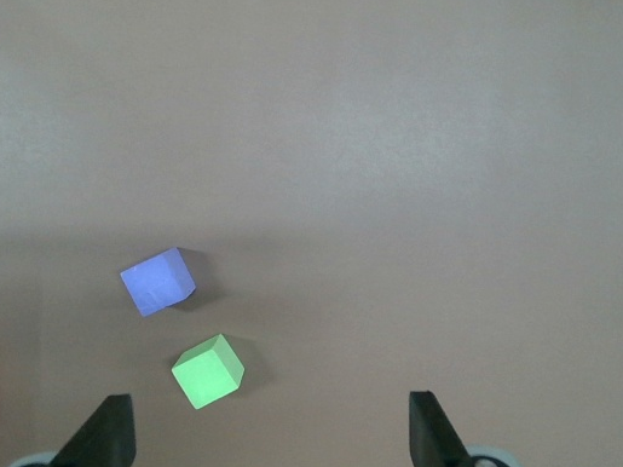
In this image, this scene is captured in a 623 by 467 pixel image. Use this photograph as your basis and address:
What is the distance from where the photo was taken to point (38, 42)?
1.889ft

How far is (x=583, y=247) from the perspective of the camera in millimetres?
597

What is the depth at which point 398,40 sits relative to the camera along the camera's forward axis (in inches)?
22.41

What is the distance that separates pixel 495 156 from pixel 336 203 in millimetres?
206

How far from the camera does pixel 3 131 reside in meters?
0.59

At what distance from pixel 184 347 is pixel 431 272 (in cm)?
33.9

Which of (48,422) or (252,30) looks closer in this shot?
(252,30)

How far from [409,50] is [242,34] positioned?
0.21 m

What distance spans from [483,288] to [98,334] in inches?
20.10

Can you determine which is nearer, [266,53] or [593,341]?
[266,53]

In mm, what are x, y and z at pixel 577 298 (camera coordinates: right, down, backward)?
(343, 83, -605)

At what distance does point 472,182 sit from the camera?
589mm

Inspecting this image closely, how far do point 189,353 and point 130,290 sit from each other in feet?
0.37

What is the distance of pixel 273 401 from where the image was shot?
628 mm

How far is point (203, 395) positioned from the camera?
1.853 ft

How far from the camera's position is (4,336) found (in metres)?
0.62

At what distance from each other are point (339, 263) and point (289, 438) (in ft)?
0.82

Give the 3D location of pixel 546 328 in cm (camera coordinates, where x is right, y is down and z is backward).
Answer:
(30.5, 12.3, -61.0)

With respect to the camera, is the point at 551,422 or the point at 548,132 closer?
the point at 548,132

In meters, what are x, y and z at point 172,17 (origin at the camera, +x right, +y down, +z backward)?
(-0.172, -0.267, -0.570)

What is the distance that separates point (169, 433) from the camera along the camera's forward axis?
63.7 cm
